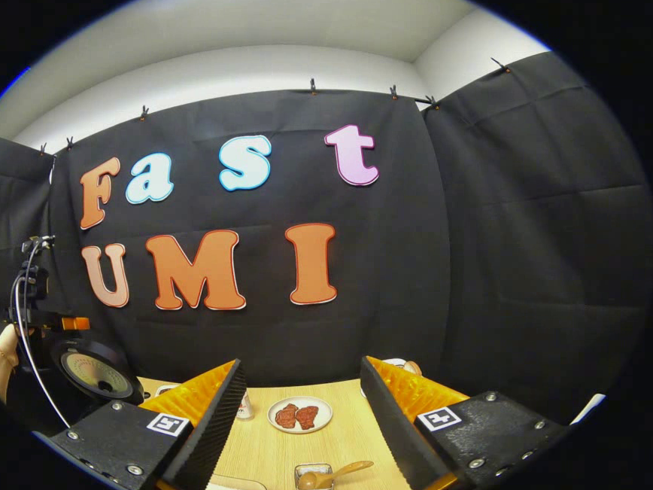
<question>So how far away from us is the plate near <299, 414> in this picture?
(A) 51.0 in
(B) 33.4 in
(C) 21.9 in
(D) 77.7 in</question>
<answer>(C)</answer>
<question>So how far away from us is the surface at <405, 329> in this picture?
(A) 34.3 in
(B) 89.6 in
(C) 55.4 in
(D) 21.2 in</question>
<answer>(A)</answer>
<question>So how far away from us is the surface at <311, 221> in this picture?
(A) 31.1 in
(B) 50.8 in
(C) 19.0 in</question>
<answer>(A)</answer>
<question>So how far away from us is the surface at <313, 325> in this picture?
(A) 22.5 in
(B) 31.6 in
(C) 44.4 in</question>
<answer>(B)</answer>
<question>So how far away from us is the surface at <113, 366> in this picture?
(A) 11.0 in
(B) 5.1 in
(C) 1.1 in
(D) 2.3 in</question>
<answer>(A)</answer>
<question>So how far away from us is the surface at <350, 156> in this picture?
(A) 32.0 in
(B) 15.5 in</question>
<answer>(A)</answer>
